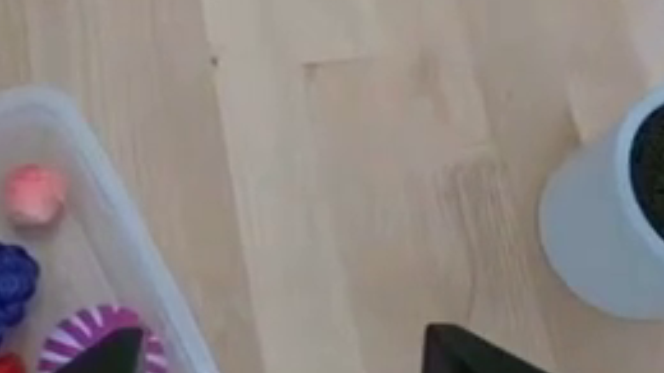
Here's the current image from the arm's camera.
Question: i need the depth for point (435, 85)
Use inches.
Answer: 17.9in.

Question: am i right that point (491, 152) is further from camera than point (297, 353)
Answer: Yep.

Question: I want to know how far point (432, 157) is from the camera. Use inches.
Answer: 17.3in.

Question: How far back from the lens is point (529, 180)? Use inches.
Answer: 17.6in.

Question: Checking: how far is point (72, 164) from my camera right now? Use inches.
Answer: 15.2in.

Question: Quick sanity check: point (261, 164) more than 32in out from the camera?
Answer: Nope.

